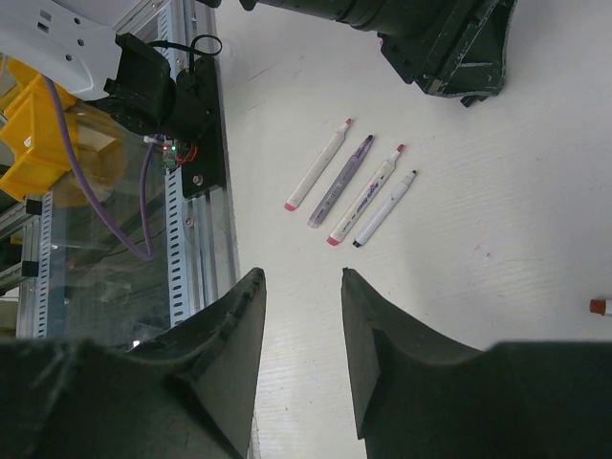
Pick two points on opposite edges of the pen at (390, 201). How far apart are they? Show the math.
Actual size ≈ 8.4 cm
Opposite edges: (355, 246), (415, 171)
Size in pixels = sqrt((415 - 355)^2 + (246 - 171)^2) = 96 px
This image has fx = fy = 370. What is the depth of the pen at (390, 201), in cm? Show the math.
Depth = focal length * actual size / size in pixels = 370 * 8.4 / 96 = 32.4 cm
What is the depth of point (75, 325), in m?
0.61
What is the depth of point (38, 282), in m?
0.69
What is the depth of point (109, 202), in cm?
61.0
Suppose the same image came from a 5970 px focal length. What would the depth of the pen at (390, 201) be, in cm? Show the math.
Depth = focal length * actual size / size in pixels = 5970 * 8.4 / 96 = 522.4 cm
